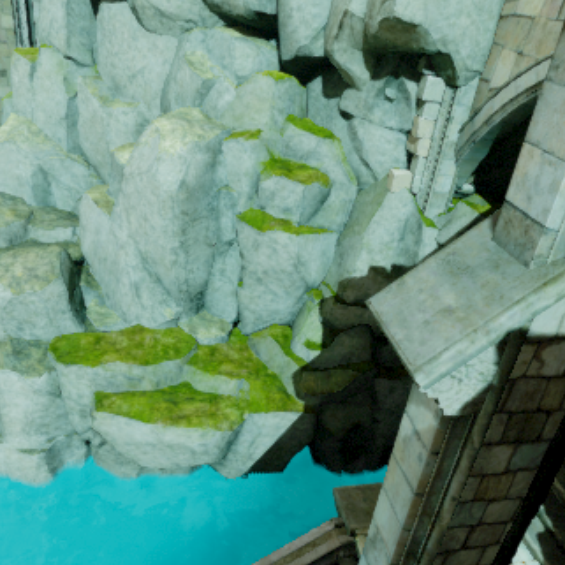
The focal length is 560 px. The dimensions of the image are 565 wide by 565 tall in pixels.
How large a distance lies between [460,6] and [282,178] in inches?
218

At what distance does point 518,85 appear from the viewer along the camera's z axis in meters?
10.9

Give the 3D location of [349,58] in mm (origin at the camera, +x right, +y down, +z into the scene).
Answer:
(1621, -5014, 13369)

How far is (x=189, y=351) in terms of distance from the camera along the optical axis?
14959 millimetres

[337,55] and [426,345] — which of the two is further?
[337,55]

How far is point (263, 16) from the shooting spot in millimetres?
14887

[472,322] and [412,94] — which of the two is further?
[412,94]

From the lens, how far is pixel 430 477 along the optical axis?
394 centimetres

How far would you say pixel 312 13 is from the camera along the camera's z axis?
14.0 metres

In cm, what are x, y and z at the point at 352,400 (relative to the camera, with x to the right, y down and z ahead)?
(197, 325, 1491)

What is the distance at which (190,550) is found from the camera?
533 inches

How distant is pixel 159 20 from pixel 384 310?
48.8ft

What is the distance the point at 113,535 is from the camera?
13890 mm

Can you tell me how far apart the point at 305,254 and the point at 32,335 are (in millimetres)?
6969

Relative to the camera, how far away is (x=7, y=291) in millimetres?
14011

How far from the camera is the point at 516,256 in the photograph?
3.38 meters

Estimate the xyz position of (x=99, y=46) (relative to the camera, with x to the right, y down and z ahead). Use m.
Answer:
(-5.09, -6.62, 17.66)

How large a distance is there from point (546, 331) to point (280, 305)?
12396 mm

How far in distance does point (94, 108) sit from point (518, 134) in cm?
1179

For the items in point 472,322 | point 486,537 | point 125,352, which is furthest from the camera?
point 125,352

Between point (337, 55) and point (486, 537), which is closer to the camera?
point (486, 537)

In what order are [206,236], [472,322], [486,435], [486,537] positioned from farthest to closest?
[206,236], [486,537], [486,435], [472,322]

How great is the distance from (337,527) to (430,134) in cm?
906
